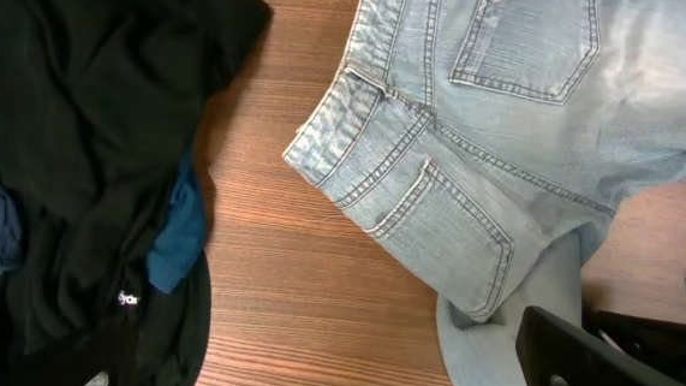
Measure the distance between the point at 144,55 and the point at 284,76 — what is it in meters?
0.121

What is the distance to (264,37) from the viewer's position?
0.358 m

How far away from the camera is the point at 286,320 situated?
15.29 inches

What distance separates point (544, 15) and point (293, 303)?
1.153 feet

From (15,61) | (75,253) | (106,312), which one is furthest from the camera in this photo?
(106,312)

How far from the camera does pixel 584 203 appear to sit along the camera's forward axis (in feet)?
1.212

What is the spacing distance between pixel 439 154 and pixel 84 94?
28.9 cm

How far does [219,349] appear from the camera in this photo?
1.281 feet

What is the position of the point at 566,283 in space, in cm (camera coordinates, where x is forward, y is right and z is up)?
(35.4, 20.1, -8.1)

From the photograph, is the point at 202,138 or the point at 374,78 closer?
the point at 374,78

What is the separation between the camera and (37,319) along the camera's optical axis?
1.041 feet

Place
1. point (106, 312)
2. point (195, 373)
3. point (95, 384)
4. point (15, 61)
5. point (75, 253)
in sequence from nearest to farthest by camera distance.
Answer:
point (95, 384)
point (15, 61)
point (75, 253)
point (106, 312)
point (195, 373)

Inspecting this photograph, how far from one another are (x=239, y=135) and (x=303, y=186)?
78mm

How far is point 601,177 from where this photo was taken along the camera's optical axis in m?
0.363

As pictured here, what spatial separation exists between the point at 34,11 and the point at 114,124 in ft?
0.290

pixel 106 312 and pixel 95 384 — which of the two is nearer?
pixel 95 384

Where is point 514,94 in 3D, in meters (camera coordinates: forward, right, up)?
(0.350, 0.153, 0.088)

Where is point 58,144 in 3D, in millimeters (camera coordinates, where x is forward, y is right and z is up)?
(293, -220, 37)

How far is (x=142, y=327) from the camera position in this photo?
1.183 feet

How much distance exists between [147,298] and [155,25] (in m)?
0.238

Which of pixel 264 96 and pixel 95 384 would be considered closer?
pixel 95 384

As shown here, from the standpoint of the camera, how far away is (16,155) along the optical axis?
12.22 inches

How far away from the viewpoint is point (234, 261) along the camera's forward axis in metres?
0.381
